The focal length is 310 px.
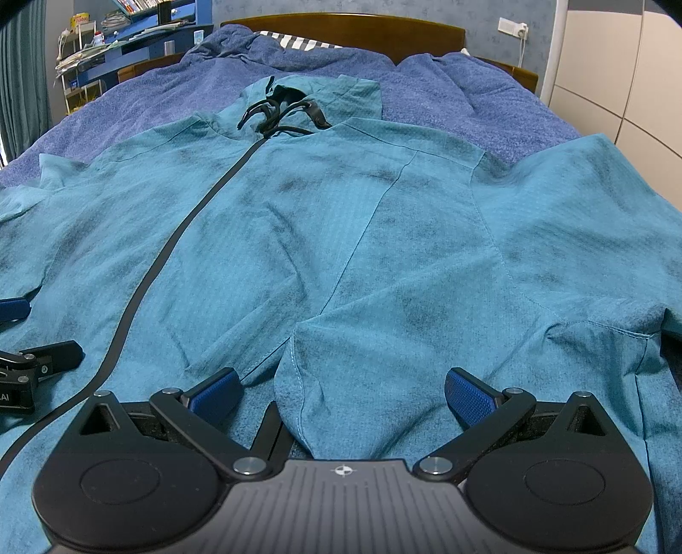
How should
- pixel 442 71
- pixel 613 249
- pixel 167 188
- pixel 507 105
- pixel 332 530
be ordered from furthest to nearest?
pixel 442 71 → pixel 507 105 → pixel 167 188 → pixel 613 249 → pixel 332 530

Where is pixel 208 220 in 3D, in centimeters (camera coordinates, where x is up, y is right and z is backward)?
(6.7, -11.5, -25.6)

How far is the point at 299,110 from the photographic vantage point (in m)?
0.460

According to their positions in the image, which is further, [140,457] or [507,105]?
[507,105]

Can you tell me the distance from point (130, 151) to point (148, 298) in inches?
14.92

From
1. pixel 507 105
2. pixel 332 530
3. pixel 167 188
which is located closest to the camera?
pixel 332 530

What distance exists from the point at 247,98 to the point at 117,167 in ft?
0.916

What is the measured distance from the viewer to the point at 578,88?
44.13 inches

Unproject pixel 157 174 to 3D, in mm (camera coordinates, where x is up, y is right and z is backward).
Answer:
(153, -227, -329)

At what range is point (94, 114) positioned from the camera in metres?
0.666

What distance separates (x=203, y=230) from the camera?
24.7 cm

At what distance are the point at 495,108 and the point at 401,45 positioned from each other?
121.6cm

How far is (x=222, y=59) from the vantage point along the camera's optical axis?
113.4 centimetres

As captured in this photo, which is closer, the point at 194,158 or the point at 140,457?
the point at 140,457

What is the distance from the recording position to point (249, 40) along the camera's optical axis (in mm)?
1229

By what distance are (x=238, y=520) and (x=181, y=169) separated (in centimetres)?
39.6

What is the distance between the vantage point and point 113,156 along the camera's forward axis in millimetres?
395

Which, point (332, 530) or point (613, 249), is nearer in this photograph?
point (332, 530)

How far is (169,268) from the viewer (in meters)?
0.216

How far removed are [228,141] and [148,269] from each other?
28.1 centimetres

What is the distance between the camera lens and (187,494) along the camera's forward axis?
0.046 metres

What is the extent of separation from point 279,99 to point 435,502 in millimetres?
613

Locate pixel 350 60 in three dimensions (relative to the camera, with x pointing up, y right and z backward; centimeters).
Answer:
(118.4, 4.1, -127.5)
